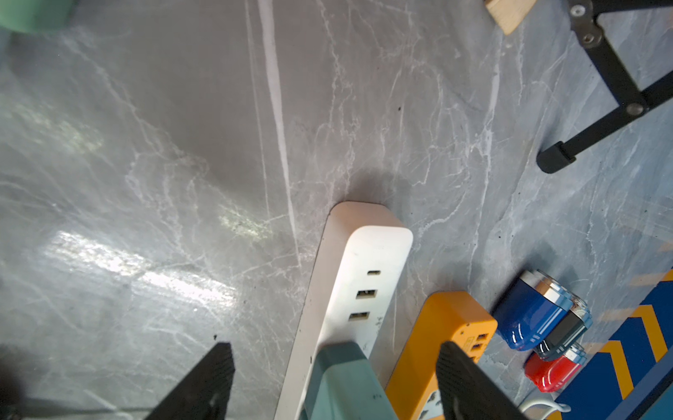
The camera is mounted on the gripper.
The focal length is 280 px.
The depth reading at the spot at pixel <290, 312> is 17.0 cm.
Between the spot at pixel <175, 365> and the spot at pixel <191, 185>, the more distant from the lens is the spot at pixel <175, 365>.
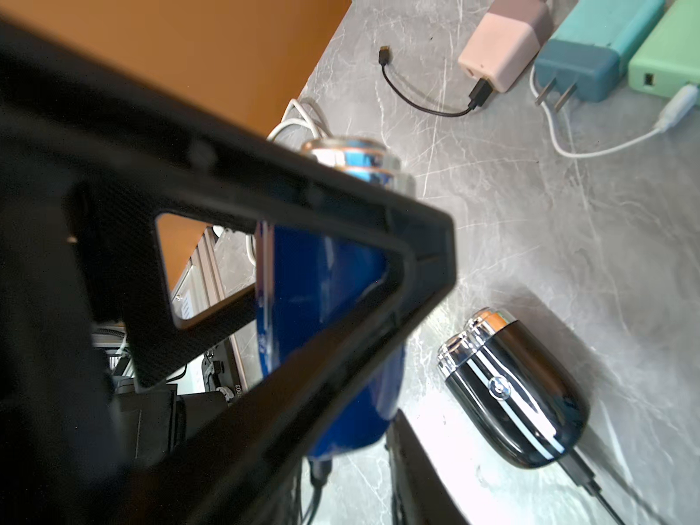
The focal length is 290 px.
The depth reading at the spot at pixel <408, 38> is 29.2 cm.
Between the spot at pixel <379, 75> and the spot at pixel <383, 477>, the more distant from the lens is the spot at pixel <379, 75>.
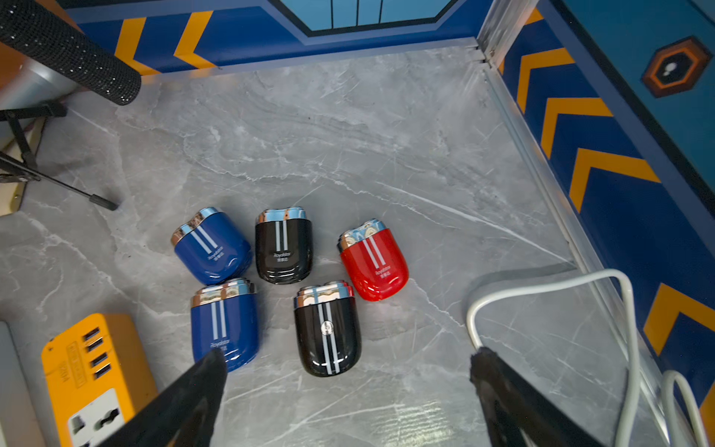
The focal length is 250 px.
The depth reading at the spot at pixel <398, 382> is 22.8 cm.
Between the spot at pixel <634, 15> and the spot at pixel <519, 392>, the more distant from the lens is the spot at pixel <634, 15>.
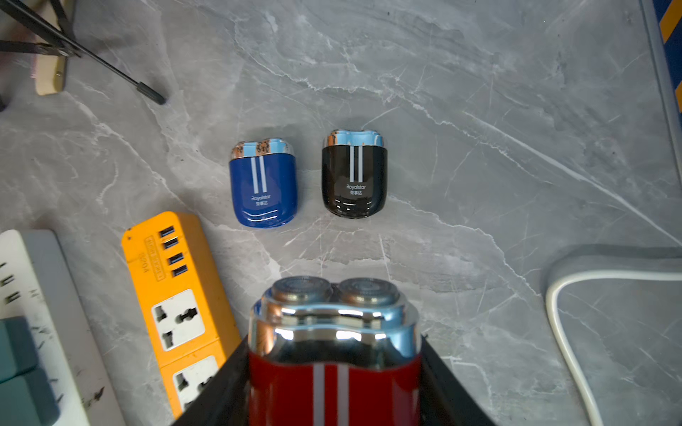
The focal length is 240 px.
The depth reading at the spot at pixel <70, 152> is 23.3 cm.
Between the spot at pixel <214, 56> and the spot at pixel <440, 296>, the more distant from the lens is the spot at pixel <214, 56>.
